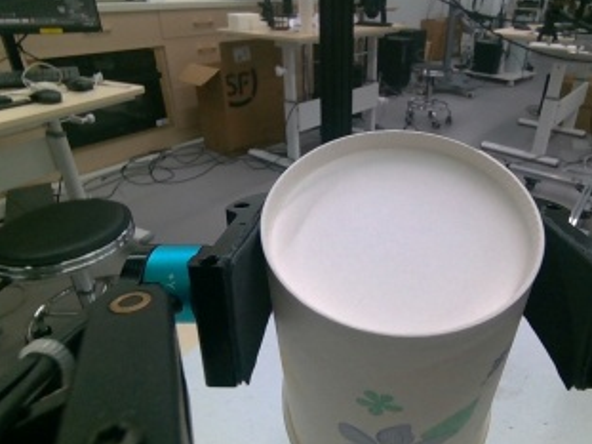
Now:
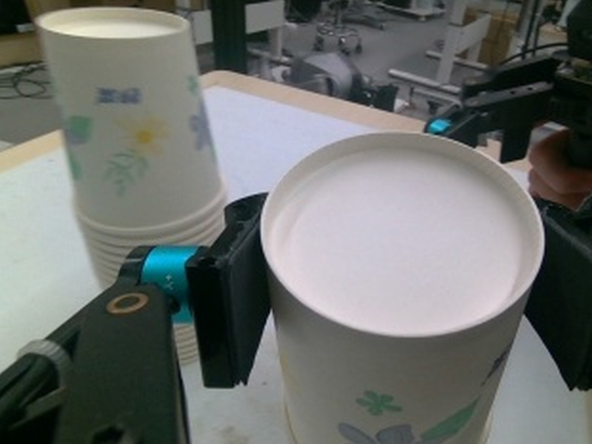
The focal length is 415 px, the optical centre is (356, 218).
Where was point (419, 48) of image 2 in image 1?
[511, 116]
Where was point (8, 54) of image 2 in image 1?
[148, 144]
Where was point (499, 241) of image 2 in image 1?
moved
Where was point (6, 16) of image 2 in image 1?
[150, 113]
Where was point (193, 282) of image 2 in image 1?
on the gripper
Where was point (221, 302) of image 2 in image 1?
on the gripper
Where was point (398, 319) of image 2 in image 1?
moved
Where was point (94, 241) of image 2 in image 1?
out of view
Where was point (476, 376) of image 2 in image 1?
on the gripper
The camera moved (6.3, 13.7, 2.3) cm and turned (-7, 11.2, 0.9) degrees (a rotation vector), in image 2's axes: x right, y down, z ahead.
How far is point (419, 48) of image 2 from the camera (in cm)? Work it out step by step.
In image 1: (511, 116)
Lens distortion: small
With the camera's turn undone = (511, 116) rotated by (7, -11.2, -0.9) degrees = (426, 65)
Disparity in y = 65 - 48 = 17 px
Pixels from centre = 65 - 218 = -153 px
Depth = (focal length × move down - pixels from centre × move ahead) / disparity = (415 × 13.7 - (-153) × 2.3) / 17 = (5685.5 - (-351.9)) / 17 = 6037.4 / 17 = 355.1 cm
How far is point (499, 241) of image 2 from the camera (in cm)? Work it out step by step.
In image 1: it moved, so can't triangulate
Depth by eye ≈ 8.6 cm
